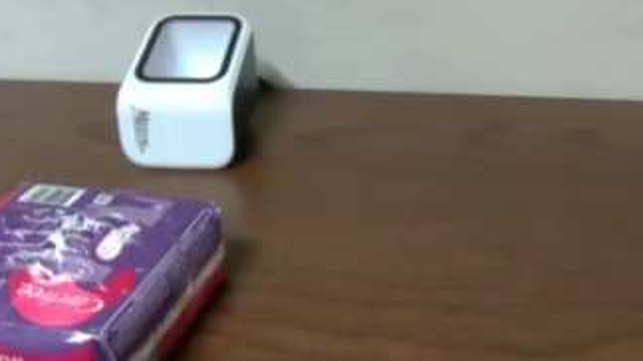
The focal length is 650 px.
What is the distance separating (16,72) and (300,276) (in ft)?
1.476

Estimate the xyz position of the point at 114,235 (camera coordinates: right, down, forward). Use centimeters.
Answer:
(-10.1, 2.7, 32.7)

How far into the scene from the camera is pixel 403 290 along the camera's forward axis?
14.37 inches

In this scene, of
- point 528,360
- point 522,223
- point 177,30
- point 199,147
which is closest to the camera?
point 528,360

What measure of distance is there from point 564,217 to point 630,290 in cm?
7.8

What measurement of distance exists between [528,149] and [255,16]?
0.276 metres

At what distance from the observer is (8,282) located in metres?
0.302

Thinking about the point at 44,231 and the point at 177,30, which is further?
the point at 177,30

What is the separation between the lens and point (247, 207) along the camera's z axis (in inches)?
17.84

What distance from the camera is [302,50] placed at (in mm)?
608

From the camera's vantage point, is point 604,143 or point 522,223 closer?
point 522,223

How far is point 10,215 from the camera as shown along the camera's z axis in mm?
349

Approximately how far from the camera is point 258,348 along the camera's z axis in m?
0.335

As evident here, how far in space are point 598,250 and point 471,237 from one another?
7.8 cm

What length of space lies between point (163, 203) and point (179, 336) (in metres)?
0.072

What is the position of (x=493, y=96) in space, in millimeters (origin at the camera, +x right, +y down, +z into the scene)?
(161, -79, 591)

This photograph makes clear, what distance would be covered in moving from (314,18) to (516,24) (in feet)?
0.595

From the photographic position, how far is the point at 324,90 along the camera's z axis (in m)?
0.621

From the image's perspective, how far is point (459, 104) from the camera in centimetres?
57.7

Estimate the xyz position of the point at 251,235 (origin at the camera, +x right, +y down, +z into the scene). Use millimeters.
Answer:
(-44, 36, 424)

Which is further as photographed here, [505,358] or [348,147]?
[348,147]

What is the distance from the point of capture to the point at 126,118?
484mm

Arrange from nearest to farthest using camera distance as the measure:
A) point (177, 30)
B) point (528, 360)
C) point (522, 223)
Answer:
point (528, 360) → point (522, 223) → point (177, 30)
